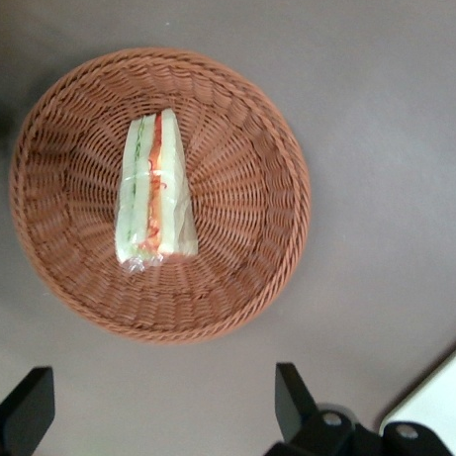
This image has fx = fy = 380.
Any idea how wide the basket is? [mm] Digits only. Answer: 288
Given the basket and the sandwich, return the one closer to the camera. Answer: sandwich
